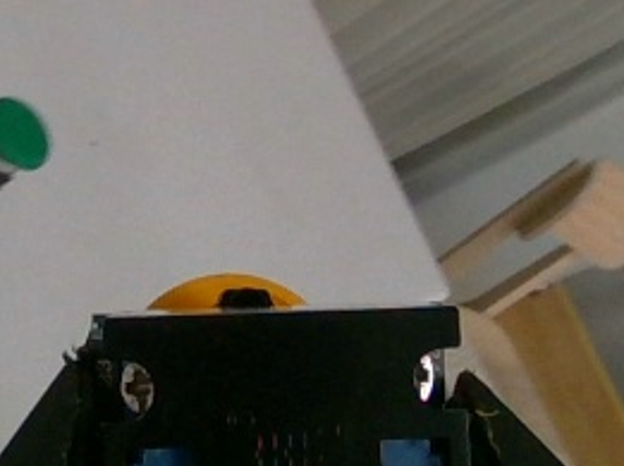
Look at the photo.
- how far is the spot at pixel (402, 244) from the spot at pixel (72, 118) in real life
In millimetres, please. Format: JSON
- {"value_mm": 432}
- what is distance of the spot at pixel (132, 352) to the camera
In millimetres, please. Format: JSON
- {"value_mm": 87}
- Which of the two, the spot at pixel (96, 5) or the spot at pixel (292, 247), is further from the camera? Format: JSON
- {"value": "spot at pixel (292, 247)"}
